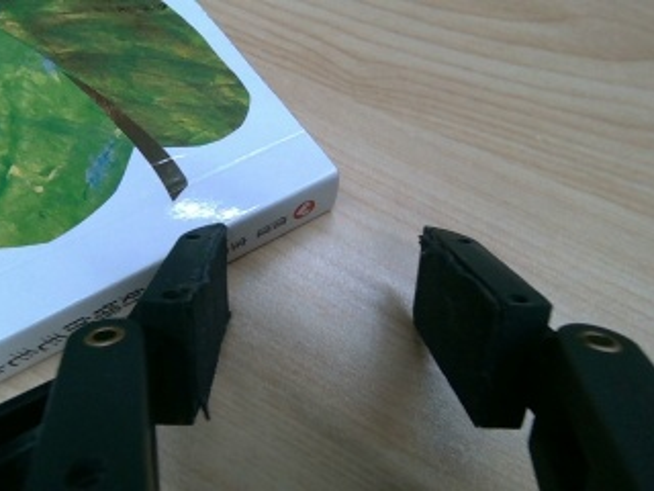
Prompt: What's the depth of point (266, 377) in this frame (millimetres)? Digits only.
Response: 102

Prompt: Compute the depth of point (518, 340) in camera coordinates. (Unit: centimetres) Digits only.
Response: 7.1

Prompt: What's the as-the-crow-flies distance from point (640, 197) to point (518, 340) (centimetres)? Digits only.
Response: 9.8

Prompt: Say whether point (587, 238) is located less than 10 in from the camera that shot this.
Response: yep

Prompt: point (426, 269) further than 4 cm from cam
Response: yep

